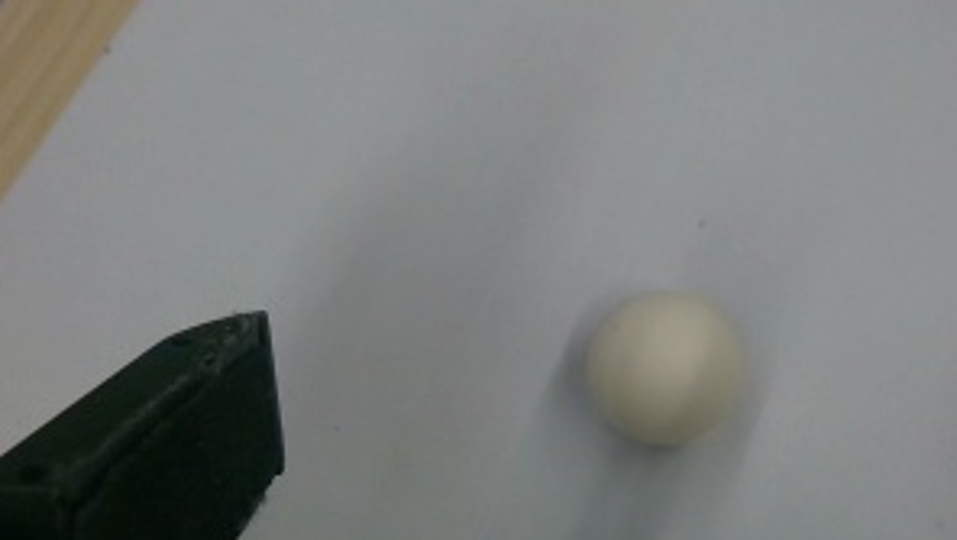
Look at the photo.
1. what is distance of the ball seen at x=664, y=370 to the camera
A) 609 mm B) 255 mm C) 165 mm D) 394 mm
C
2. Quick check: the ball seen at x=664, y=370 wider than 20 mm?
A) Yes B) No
A
